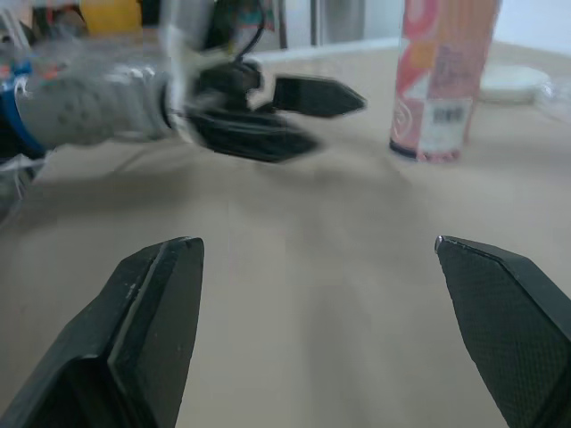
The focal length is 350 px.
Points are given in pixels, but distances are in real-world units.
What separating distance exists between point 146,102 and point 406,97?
20.9 centimetres

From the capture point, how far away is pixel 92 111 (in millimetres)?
268

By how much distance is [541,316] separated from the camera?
0.201 ft

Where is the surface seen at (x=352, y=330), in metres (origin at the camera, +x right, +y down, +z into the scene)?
(0.031, 0.053, 0.158)

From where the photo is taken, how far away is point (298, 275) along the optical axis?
0.632 feet

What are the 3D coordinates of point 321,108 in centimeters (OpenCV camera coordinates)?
(2.8, -8.2, 27.1)

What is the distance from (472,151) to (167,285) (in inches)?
11.72

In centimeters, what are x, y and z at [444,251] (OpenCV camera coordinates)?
(4.4, 1.0, 9.7)

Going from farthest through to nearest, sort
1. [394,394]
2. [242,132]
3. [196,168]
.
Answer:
[196,168] → [242,132] → [394,394]

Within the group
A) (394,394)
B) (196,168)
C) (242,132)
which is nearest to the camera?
(394,394)

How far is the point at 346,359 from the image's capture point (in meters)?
0.146

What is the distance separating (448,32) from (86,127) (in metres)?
0.278

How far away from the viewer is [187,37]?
0.716ft

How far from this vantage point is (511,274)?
0.070 metres

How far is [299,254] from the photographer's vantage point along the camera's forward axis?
0.207m

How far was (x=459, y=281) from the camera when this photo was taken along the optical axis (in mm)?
89

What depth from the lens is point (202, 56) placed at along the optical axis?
9.07 inches

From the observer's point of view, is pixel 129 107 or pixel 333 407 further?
pixel 129 107

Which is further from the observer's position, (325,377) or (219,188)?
(219,188)

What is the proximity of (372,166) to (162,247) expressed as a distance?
23.4 centimetres

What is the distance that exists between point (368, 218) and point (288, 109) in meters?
0.116

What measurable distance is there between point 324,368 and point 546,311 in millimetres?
101

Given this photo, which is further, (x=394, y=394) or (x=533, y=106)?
(x=533, y=106)
